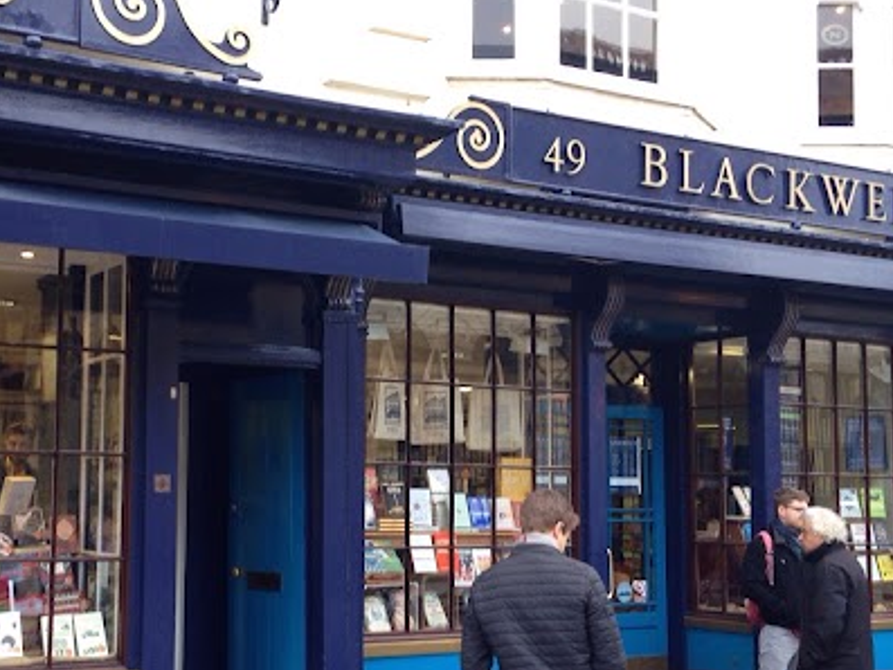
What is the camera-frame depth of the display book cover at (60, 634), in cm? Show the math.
Edges: (58, 614), (58, 660)
Actual size across the view: about 24.7 cm
Size in pixels = 660 - 614 = 46 px
Focal length: about 1350 px
Distance = focal length * actual size / size in pixels = 1350 * 24.7 / 46 = 724.9 cm
